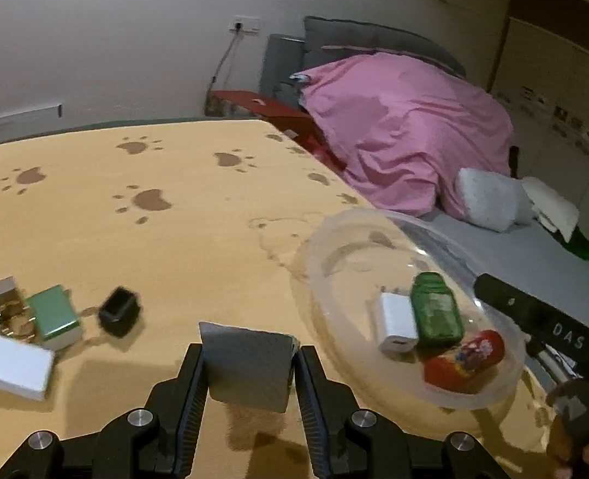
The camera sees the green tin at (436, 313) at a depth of 25.5cm.
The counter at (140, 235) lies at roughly 27.9cm from the camera.
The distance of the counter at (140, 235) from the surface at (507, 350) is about 36.2cm.
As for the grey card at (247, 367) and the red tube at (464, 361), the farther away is the red tube.
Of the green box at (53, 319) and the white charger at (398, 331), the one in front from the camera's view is the green box.
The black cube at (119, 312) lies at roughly 18.7cm from the camera.
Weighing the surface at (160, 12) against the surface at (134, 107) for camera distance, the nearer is the surface at (160, 12).
